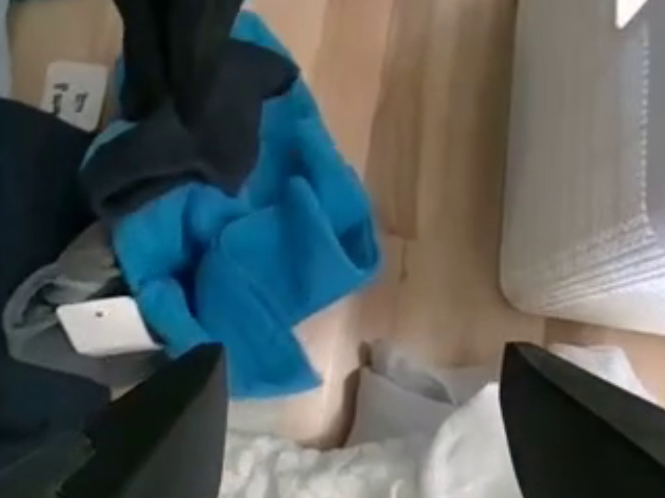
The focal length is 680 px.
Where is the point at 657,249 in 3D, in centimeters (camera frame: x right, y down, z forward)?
(11.5, 0.0, 24.3)

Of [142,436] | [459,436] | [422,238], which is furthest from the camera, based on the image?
[422,238]

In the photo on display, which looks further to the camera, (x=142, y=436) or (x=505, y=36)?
(x=505, y=36)

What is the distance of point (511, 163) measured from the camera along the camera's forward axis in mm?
434

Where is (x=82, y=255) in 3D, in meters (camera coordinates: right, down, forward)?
(-0.113, 0.003, 0.299)

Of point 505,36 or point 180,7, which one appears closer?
point 180,7

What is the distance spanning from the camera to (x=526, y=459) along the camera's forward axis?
95 millimetres

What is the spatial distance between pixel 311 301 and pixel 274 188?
6.4 centimetres

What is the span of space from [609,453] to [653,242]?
0.188m

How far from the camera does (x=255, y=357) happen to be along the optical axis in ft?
1.060

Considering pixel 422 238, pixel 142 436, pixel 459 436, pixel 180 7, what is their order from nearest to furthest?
pixel 142 436
pixel 180 7
pixel 459 436
pixel 422 238

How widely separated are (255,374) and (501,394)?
0.232 meters

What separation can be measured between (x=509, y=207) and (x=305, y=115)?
0.145m

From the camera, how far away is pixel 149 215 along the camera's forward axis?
306mm

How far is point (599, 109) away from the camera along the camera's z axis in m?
0.300

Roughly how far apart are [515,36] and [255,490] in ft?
1.115

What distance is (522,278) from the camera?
1.253 ft

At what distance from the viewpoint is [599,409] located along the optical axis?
0.080 metres

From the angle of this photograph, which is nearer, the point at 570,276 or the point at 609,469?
the point at 609,469

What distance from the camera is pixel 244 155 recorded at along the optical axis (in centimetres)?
25.8

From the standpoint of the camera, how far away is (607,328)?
43.8 cm

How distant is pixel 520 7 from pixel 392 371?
26.6cm

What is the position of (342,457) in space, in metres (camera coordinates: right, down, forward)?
(0.005, 0.105, 0.337)
